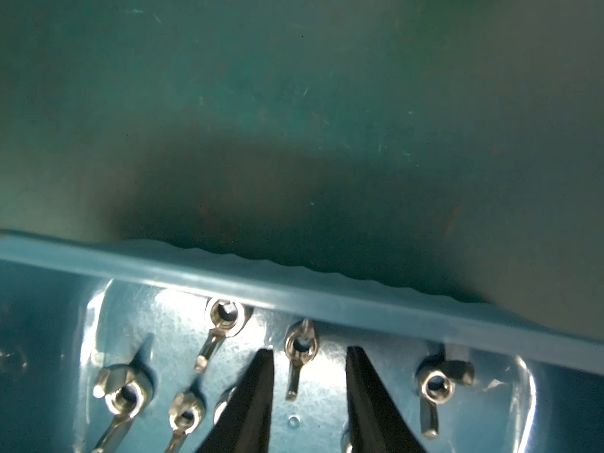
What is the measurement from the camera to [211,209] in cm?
12.7

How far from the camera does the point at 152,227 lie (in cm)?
12.7

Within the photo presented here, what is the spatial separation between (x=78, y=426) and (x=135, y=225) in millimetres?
102

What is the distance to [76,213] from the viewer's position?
0.13m

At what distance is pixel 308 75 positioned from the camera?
0.408 feet

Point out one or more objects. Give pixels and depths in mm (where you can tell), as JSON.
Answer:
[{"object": "wing nut", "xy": [299, 346], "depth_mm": 124}, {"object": "storage box", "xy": [283, 287]}]

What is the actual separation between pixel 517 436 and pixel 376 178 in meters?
0.14

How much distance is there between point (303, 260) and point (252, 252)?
25 mm

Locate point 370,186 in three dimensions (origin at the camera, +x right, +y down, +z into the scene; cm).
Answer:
(3.3, -1.8, 12.7)

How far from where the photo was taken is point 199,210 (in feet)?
0.42

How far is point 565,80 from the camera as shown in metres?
0.12

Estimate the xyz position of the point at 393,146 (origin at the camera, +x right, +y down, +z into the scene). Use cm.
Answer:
(4.4, -3.6, 12.6)

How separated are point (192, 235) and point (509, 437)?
18.1cm

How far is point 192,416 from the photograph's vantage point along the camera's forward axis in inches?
4.97

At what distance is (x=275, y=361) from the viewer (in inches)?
4.95
